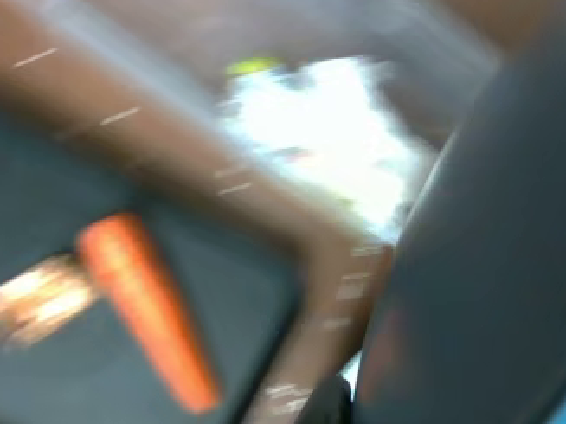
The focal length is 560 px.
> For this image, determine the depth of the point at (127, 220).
In camera coordinates, the point at (127, 220) has a depth of 15.2 in.
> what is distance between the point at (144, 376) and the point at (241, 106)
Going straight from the point at (144, 376) to the point at (241, 106) covers 7.5 in.
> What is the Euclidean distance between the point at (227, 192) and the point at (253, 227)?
The point at (227, 192) and the point at (253, 227) sit about 1.2 in from each other.
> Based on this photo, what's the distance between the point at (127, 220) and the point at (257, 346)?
A string stretched from the point at (127, 220) to the point at (257, 346) would measure 4.7 in.
